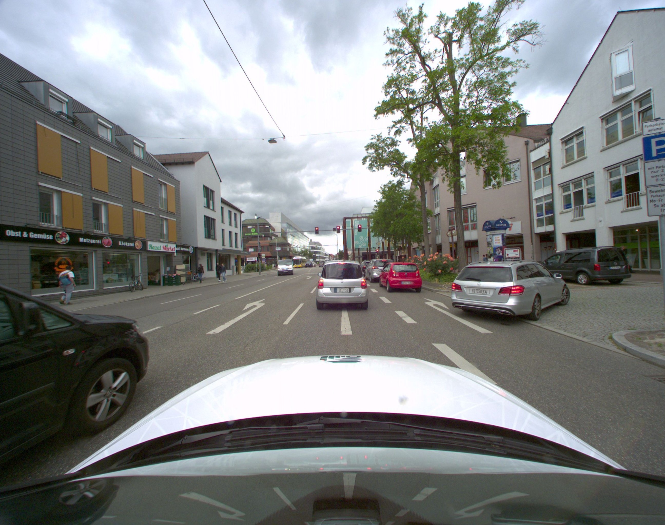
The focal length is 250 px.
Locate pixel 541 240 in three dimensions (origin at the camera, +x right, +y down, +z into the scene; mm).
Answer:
(21044, -2118, 25559)

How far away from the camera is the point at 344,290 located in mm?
7725

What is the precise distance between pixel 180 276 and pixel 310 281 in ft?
35.8

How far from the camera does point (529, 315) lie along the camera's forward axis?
6.11 meters

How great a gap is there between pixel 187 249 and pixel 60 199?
10210 mm

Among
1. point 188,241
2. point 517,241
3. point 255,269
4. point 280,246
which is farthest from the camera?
point 280,246

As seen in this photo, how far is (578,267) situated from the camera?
12.6 meters

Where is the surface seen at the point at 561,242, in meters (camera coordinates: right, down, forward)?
(17.67, -1.43, 19.60)

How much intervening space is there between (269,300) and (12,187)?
12035mm

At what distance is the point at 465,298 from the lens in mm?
6503

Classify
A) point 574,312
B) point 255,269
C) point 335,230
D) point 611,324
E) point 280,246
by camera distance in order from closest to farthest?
point 611,324
point 574,312
point 335,230
point 255,269
point 280,246

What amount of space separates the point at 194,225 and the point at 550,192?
32.6 metres

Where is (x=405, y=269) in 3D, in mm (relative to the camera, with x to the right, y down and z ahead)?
(3408, 431, 12448)

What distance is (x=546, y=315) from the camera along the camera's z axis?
6609 millimetres

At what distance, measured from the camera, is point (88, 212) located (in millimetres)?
13688

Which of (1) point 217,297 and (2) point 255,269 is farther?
(2) point 255,269

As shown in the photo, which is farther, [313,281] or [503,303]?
[313,281]

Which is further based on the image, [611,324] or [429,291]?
[429,291]

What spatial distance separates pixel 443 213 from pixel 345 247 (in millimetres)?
36960

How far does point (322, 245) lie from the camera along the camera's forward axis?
2607 inches

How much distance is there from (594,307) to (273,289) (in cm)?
1295

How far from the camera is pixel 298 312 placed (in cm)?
730

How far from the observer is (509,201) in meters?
25.1
